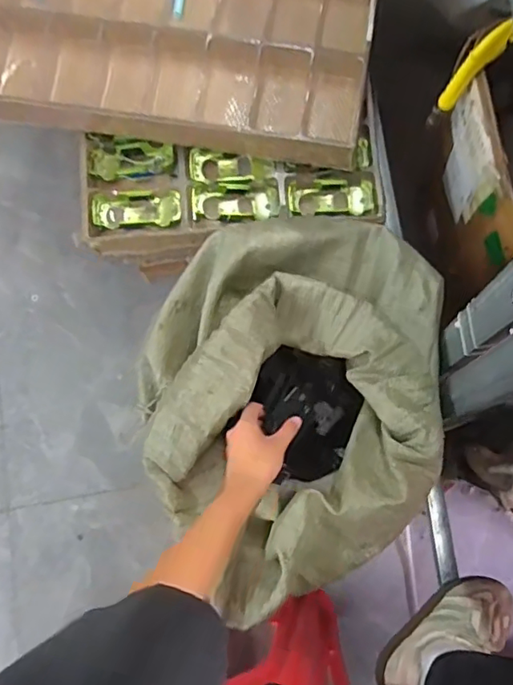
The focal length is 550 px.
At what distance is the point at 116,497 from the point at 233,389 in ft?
1.764

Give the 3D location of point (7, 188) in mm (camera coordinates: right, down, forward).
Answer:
(-517, -320, 1240)

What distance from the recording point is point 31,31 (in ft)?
2.962

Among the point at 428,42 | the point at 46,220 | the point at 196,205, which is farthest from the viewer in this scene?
the point at 46,220

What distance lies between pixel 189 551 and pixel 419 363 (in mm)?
348

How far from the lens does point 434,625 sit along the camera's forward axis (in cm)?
70.9

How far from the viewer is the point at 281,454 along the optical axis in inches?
23.15

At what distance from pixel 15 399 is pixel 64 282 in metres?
0.250

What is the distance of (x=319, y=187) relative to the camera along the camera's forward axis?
34.64 inches

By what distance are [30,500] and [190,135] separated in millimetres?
724

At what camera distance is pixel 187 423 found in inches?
24.21

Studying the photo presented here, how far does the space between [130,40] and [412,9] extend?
1.832 feet

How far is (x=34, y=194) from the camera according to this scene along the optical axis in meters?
1.188

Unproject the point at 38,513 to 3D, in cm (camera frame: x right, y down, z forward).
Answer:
(-40.9, 32.8, 106.9)

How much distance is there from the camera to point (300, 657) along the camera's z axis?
702 millimetres

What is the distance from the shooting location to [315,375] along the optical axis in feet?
2.220

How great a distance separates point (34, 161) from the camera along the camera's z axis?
1.173m

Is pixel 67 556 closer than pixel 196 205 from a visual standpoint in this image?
No

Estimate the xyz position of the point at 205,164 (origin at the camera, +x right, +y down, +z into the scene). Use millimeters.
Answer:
(-76, -279, 900)

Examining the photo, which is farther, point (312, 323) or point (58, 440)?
point (58, 440)

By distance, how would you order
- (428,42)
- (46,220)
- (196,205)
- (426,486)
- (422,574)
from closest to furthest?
(426,486) → (196,205) → (422,574) → (428,42) → (46,220)

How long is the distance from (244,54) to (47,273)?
0.599 metres

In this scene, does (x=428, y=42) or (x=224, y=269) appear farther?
(x=428, y=42)
